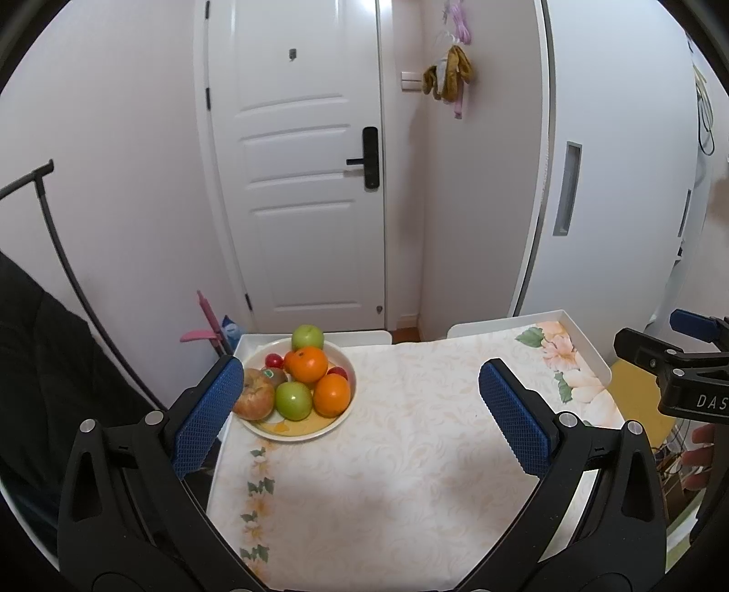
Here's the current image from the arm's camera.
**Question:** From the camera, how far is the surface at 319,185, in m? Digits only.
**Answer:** 1.182

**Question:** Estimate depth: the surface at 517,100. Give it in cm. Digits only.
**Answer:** 41.6

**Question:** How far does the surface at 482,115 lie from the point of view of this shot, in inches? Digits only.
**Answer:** 22.6

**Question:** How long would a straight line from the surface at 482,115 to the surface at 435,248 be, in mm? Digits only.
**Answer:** 647

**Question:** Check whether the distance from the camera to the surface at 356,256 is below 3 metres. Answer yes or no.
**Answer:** yes

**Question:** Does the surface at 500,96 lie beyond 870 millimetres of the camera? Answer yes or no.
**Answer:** no

